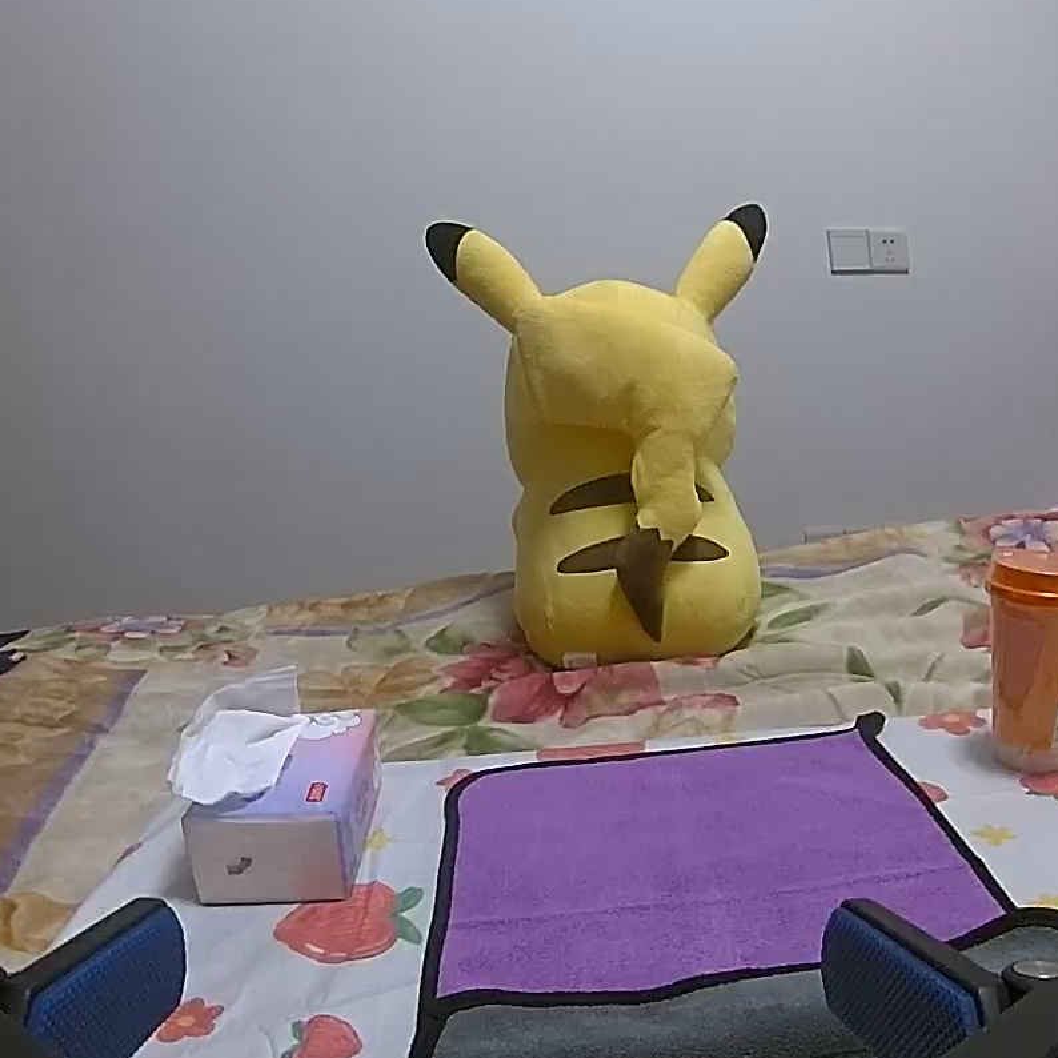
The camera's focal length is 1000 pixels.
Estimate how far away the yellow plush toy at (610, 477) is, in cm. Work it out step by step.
Actual size ≈ 35.5 cm
Opposite edges: (599, 281), (622, 660)
Size in pixels = √((622 − 599)² + (660 − 281)²) = 380 px
Distance from the camera = focal length × actual size / size in pixels = 1000 × 35.5 / 380 = 93.4 cm
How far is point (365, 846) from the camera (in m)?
0.596
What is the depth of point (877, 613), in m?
0.982
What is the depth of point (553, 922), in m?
0.492
